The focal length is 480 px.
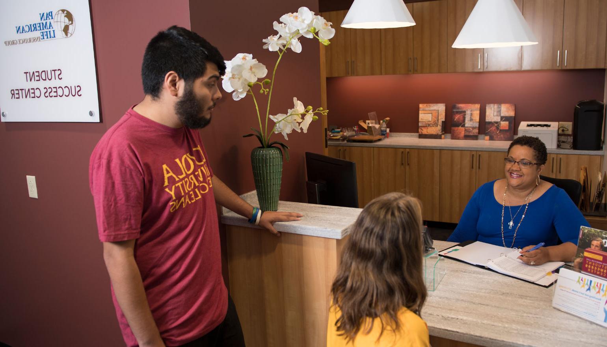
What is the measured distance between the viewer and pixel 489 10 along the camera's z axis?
2.06 meters

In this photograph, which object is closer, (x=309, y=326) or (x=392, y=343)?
(x=392, y=343)

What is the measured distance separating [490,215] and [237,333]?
4.97 ft

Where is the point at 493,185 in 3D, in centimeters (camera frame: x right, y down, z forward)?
(105, 7, 264)

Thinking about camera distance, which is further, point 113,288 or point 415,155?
point 415,155

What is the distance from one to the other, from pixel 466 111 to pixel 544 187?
10.2ft

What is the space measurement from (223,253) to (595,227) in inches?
133

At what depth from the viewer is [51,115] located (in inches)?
91.8

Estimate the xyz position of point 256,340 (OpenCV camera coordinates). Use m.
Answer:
(-0.21, 0.75, 2.15)

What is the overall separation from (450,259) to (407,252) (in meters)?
1.05

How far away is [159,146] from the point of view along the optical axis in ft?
4.79

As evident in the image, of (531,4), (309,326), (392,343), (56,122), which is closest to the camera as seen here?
(392,343)

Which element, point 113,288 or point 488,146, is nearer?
point 113,288

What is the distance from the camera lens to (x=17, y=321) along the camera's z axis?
2820 mm

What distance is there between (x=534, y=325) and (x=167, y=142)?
4.44 ft

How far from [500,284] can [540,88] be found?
386 centimetres

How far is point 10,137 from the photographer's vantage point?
2539 mm

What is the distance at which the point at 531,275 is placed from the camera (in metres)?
2.00

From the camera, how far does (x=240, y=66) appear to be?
5.88 feet

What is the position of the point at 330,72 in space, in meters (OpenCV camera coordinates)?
(0.33, -1.24, 5.86)

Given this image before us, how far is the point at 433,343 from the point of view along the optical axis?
5.74 feet

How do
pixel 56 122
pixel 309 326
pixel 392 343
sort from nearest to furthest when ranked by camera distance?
pixel 392 343 → pixel 309 326 → pixel 56 122

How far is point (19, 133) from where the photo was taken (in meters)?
2.49
